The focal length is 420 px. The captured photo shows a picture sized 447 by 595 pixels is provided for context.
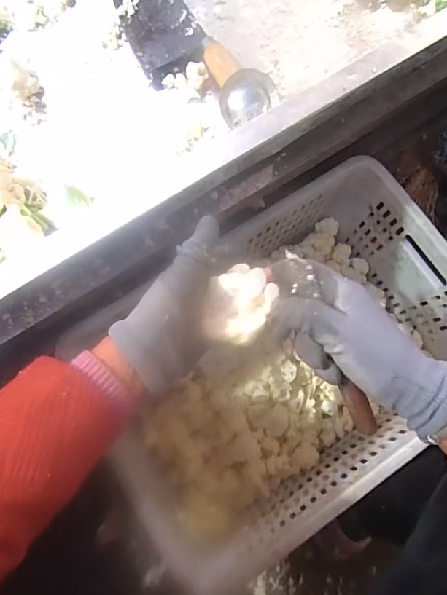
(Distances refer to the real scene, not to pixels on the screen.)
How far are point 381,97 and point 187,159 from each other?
23.1 cm

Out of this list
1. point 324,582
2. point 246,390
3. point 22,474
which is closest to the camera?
point 22,474

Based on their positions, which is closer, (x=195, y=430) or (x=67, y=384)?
(x=67, y=384)

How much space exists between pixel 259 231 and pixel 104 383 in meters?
0.367

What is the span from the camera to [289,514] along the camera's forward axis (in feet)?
1.722

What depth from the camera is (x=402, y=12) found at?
1.721 feet

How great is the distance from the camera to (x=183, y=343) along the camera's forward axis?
320mm

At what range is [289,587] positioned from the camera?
0.698 metres

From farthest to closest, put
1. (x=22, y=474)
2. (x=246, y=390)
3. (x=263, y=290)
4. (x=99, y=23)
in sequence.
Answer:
(x=246, y=390), (x=99, y=23), (x=263, y=290), (x=22, y=474)

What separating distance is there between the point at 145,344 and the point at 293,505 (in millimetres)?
370

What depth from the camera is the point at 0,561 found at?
25.1cm

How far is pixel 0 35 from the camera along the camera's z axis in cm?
50.2

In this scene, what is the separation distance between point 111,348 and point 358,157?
0.450m

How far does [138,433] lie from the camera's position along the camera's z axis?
2.039 ft

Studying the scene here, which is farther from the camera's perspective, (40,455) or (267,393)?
(267,393)

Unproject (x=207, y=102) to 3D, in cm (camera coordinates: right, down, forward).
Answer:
(-1.9, -22.7, 47.5)

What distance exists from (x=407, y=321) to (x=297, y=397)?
248 mm

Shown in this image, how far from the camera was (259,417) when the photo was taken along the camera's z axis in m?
0.637

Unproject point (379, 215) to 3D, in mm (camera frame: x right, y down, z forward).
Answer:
(238, -125, 637)

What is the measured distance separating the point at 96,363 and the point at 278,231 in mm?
430

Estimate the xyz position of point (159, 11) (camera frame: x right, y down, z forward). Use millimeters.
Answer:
(-80, -358, 506)

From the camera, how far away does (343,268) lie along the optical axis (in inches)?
28.83
